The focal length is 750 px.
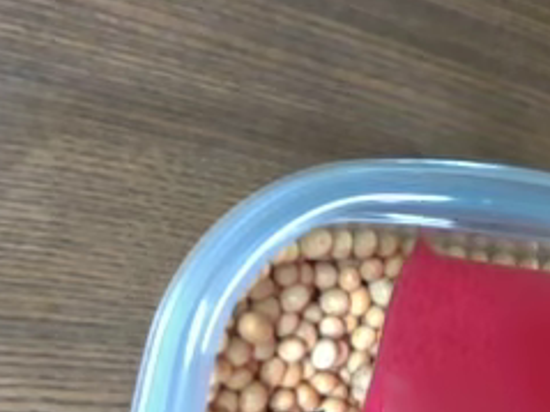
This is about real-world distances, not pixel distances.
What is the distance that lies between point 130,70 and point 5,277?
0.060m

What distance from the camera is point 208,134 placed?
0.670ft

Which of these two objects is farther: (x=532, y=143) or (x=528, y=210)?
(x=532, y=143)

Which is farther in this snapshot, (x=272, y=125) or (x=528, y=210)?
(x=272, y=125)

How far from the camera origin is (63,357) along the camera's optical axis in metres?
0.192

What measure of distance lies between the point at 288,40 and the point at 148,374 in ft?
0.374

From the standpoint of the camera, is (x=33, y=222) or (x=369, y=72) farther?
(x=369, y=72)

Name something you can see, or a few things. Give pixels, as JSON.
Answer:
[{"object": "red scoop", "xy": [507, 403]}]

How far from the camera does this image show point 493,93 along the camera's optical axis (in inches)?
9.34

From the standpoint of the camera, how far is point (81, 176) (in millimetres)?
193

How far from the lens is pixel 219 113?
205mm

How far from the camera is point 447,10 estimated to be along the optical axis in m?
0.231

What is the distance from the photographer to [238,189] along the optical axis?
0.207 metres

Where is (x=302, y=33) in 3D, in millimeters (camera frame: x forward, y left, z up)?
(214, -8, 50)

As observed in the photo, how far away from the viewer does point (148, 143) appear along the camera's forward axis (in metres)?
0.199

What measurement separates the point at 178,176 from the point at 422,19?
91 millimetres

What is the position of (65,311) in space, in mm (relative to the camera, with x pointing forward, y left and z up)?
(192, 52, -26)

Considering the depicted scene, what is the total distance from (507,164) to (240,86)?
9.3 cm
